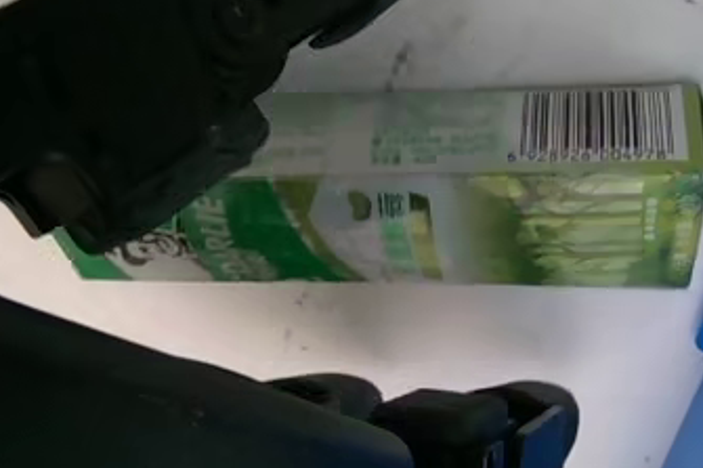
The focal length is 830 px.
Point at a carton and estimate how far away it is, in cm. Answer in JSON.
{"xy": [508, 208], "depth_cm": 16.6}
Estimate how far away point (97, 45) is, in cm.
7.8
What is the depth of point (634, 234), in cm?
16.7
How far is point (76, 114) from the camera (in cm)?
7.7
